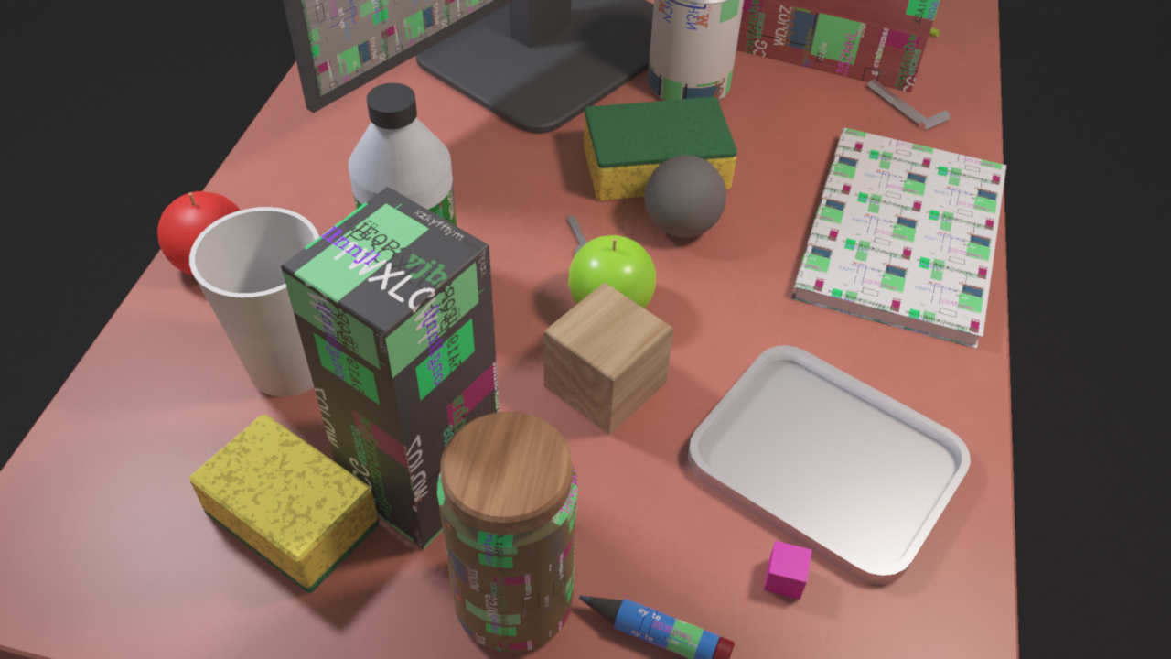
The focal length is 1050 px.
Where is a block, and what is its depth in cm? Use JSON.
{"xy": [606, 357], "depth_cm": 66.0}
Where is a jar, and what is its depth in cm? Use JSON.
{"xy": [510, 529], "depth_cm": 49.2}
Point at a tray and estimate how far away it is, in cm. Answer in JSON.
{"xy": [830, 462], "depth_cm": 68.1}
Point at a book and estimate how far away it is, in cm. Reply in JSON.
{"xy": [905, 237], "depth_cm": 80.4}
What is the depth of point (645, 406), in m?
0.71
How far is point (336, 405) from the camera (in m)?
0.58
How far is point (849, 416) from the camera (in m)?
0.70
